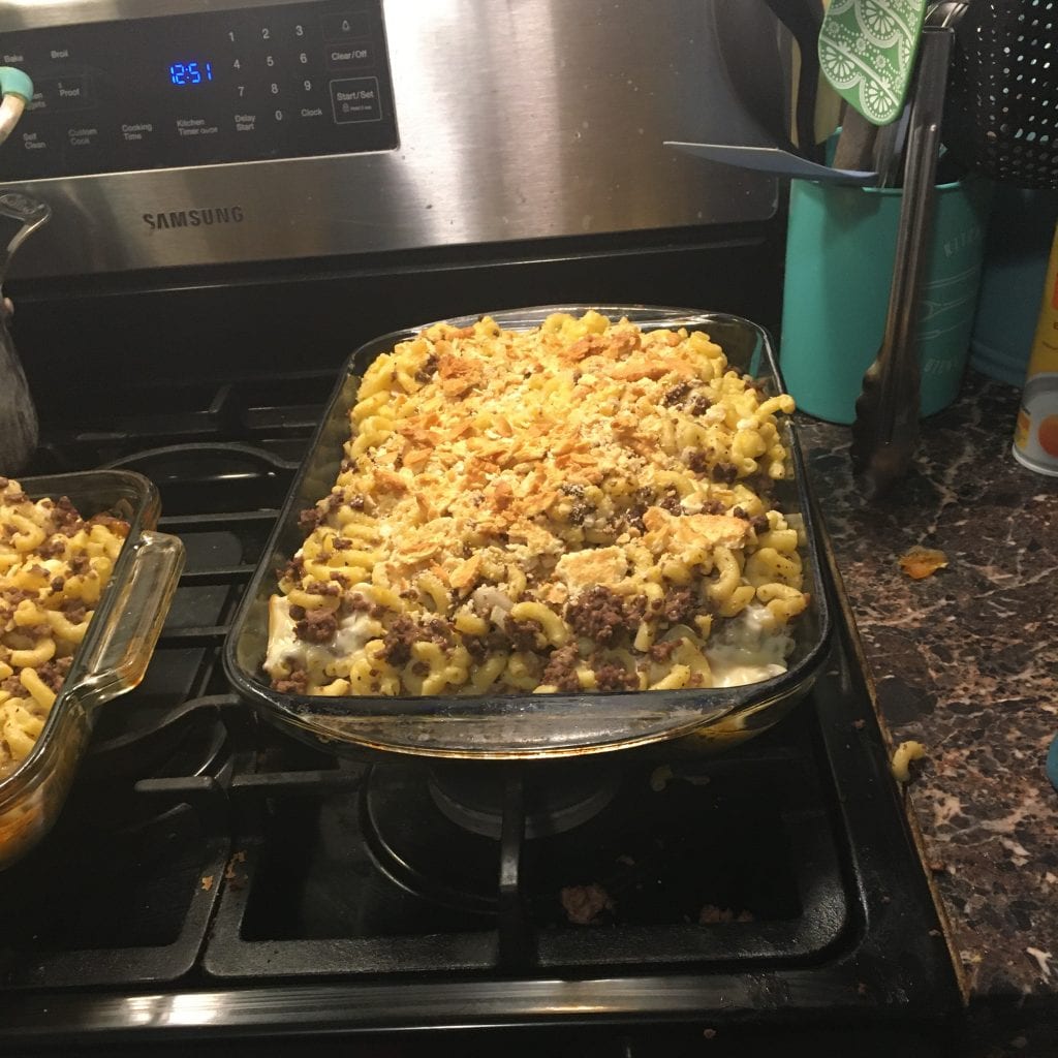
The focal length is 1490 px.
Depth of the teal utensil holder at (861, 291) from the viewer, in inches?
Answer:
30.2 inches
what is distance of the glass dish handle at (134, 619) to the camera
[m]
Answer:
0.680 metres
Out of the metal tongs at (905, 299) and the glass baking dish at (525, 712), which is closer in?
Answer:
The glass baking dish
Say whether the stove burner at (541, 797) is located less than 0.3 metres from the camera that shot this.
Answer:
No
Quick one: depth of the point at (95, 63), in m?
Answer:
0.800 metres
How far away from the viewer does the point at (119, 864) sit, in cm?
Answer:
64.9 centimetres
